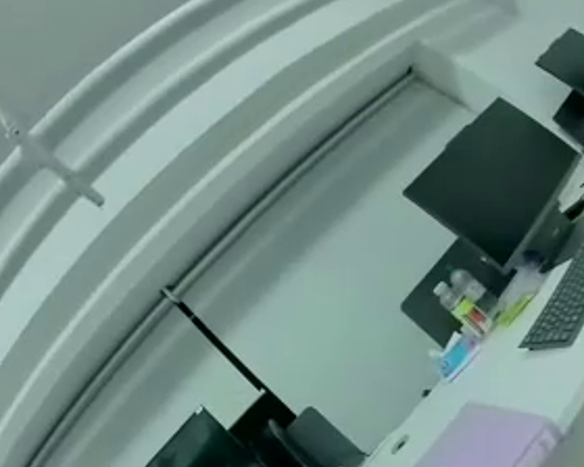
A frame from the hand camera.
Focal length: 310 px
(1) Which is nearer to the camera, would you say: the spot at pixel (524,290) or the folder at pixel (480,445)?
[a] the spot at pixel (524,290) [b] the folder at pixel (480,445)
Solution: b
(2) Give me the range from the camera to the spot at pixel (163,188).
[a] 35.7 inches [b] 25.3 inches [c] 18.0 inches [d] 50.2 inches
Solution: d
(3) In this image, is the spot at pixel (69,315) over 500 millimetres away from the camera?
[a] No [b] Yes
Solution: b
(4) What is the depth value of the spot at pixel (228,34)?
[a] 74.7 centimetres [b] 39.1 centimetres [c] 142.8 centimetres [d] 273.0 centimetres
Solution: c
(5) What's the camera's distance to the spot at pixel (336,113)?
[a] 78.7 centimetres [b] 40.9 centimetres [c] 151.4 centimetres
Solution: c
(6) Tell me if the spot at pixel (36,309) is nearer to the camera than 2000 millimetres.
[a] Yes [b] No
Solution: a
